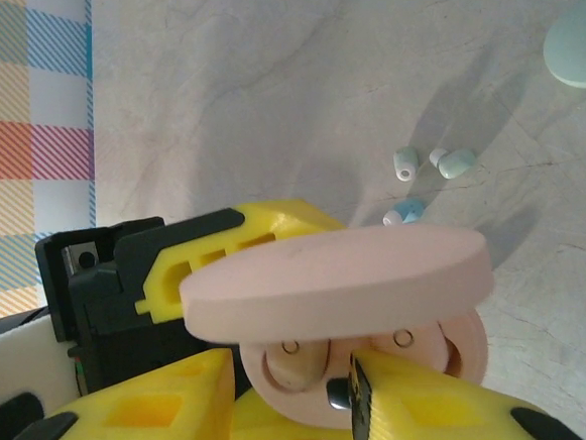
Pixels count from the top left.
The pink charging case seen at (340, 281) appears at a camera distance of 0.061 meters.
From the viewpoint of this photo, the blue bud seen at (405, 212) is 0.266 meters away.
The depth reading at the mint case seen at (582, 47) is 0.189 meters.
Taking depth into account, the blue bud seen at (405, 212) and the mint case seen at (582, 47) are 0.125 meters apart.
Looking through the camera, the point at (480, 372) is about 0.088 meters away.
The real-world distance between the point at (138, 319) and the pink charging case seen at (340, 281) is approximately 0.072 meters.
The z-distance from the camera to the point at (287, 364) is 0.095 meters.
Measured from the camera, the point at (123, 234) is 0.141 meters away.
